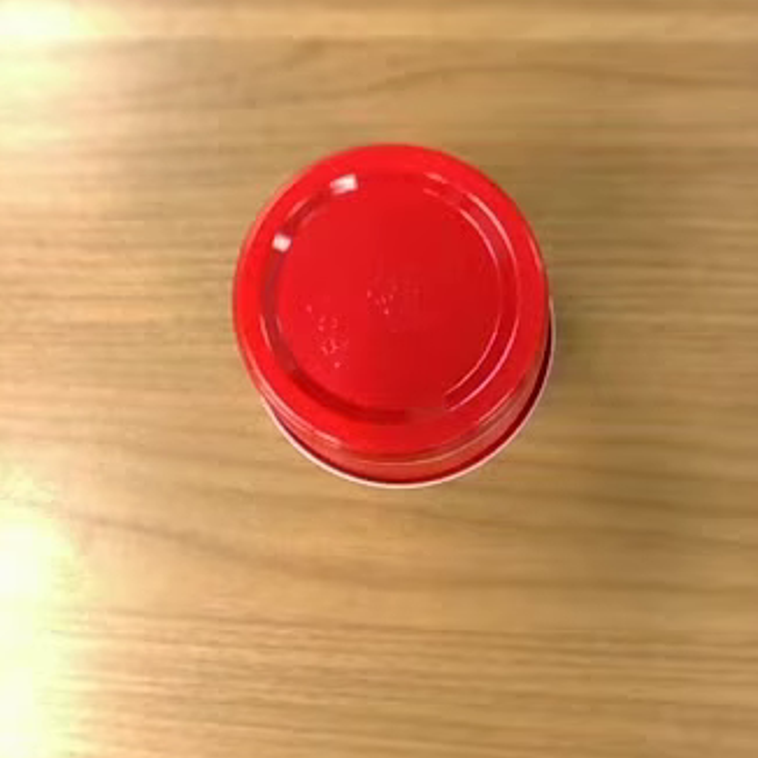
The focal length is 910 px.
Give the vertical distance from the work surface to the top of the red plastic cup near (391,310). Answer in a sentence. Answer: It reaches 11 centimeters.
